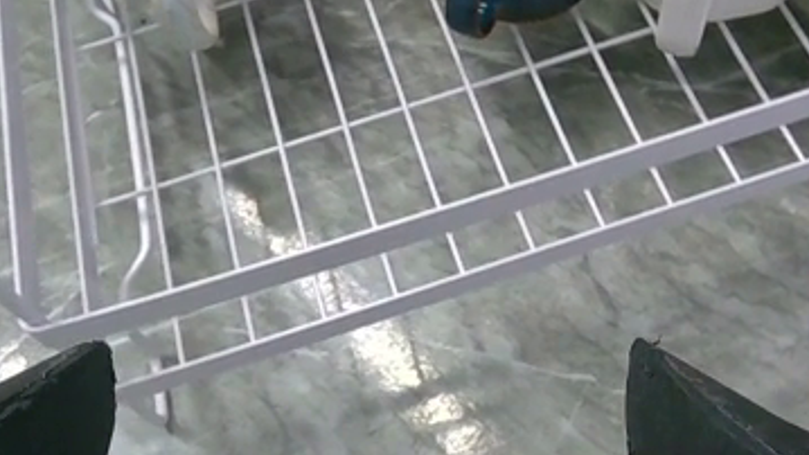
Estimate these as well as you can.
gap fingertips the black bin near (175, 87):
can't see any black bin
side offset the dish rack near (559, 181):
2.1 inches right
